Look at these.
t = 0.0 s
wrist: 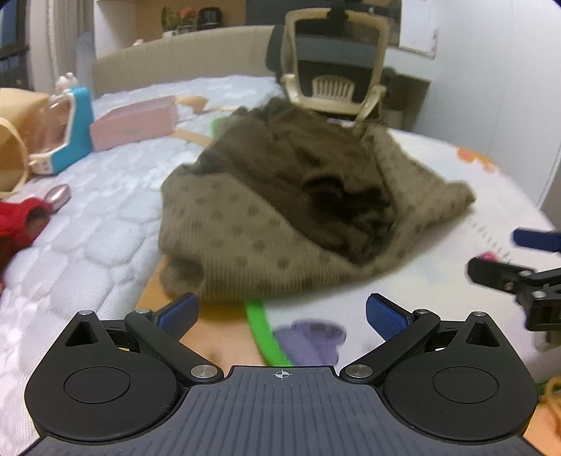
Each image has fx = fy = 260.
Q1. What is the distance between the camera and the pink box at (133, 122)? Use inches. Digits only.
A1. 18.4

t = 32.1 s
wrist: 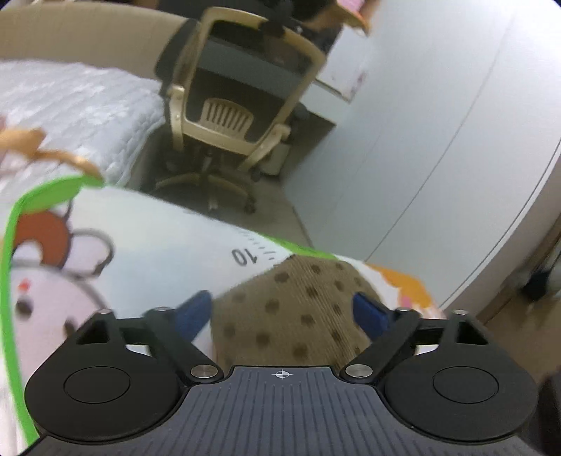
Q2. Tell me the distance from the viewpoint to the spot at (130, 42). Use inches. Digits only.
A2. 31.2

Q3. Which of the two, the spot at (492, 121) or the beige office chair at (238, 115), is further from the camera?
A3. beige office chair at (238, 115)

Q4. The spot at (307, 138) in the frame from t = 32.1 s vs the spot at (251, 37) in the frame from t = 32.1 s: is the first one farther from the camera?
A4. yes

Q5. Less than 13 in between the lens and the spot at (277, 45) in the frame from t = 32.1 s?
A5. no

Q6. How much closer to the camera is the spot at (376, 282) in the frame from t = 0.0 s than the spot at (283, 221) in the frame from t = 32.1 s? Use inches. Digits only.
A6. 51.1

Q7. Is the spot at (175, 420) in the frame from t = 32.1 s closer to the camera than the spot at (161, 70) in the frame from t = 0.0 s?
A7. yes

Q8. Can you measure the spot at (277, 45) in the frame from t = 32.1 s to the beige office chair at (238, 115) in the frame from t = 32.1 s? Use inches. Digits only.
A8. 12.1

